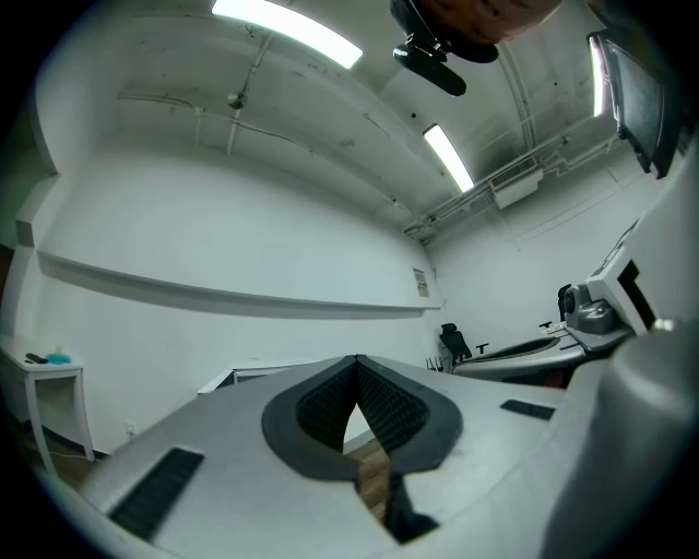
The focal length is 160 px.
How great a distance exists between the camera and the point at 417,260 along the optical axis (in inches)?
119.11

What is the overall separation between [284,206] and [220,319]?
48.53 inches

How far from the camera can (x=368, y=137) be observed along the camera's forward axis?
1.613 m

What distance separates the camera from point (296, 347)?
134.0 cm

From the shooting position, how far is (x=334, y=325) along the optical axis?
5.422 ft

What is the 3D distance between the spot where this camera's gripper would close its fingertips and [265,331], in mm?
1385

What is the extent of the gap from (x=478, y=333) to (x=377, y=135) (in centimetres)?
343.1

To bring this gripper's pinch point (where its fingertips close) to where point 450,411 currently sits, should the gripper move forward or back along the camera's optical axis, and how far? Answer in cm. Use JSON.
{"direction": "back", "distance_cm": 6.8}

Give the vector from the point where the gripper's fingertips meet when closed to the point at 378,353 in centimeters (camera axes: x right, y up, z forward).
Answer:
(32.3, -86.0, 175.6)

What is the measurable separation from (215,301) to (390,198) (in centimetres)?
236.7

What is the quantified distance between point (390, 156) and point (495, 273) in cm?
256.2

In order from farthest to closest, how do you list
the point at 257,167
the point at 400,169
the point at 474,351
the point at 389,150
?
1. the point at 474,351
2. the point at 400,169
3. the point at 389,150
4. the point at 257,167

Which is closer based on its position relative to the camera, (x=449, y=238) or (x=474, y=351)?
(x=474, y=351)

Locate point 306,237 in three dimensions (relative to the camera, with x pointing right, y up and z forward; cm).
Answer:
(-45.8, 41.4, 163.6)

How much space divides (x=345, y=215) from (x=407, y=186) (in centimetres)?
114.9

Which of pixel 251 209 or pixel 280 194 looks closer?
pixel 251 209

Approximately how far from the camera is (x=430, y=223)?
2.649 m

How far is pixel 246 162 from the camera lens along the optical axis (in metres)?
1.443

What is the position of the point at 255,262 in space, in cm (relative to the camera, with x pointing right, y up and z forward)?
(-78.3, 12.3, 123.2)

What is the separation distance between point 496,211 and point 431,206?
1.265m

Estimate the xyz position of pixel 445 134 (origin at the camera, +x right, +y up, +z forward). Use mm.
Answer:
(937, 1426, 1197)

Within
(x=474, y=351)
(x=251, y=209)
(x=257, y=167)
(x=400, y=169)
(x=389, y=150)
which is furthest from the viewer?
(x=474, y=351)

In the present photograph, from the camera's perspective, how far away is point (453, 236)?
3032 millimetres

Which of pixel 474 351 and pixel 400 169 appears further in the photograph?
pixel 474 351

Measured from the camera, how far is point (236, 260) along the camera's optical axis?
1.140m

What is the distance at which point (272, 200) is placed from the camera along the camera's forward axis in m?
1.518

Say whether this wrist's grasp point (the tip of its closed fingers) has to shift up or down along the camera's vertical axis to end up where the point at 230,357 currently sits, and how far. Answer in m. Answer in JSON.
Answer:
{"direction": "down", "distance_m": 0.546}
